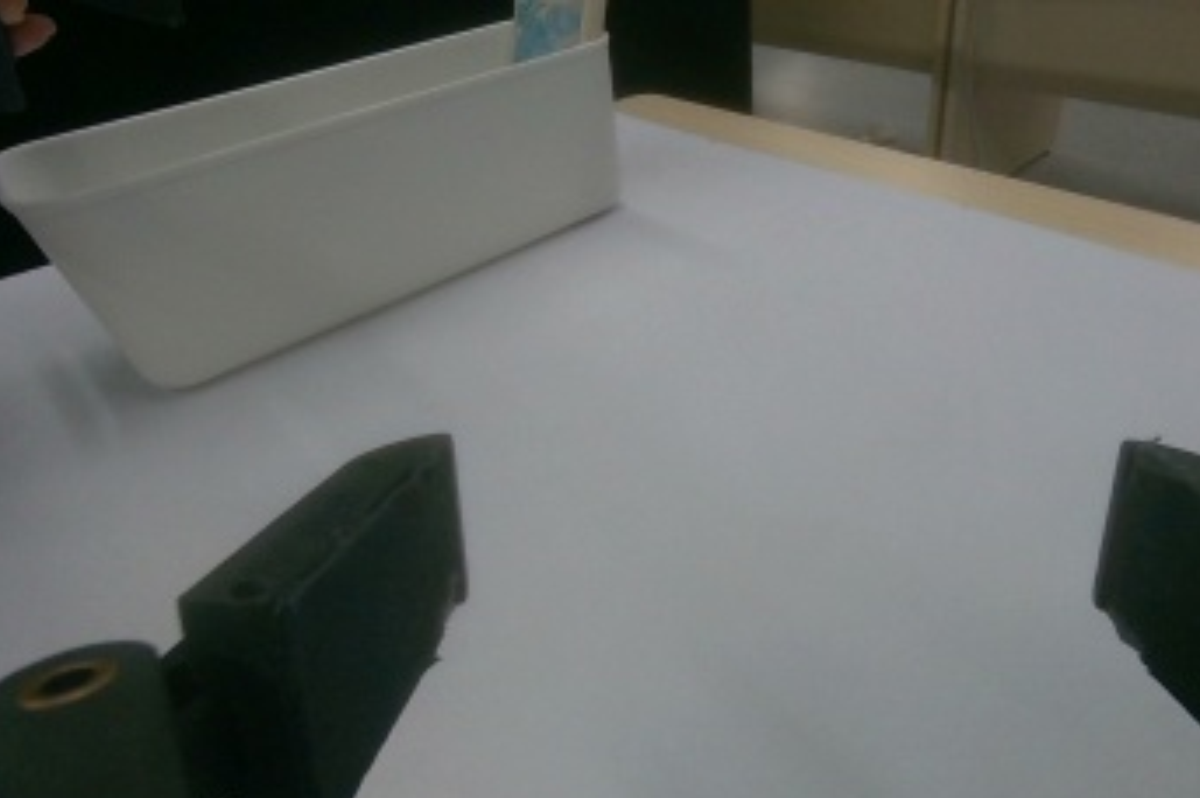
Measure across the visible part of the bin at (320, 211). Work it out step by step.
Actual span ≈ 26.3 cm
Edge pixels: (64, 277), (615, 118)
Apparent span = √((615 - 64)² + (277 - 118)²) = 573 px
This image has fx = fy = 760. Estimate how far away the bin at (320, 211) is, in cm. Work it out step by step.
Distance from the camera = focal length · actual span / apparent span = 760 · 26.3 / 573 = 34.9 cm
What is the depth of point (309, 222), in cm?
34.3
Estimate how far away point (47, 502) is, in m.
0.291
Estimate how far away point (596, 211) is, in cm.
44.5
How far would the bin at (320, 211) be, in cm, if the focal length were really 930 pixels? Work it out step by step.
Distance from the camera = focal length · actual span / apparent span = 930 · 26.3 / 573 = 42.7 cm
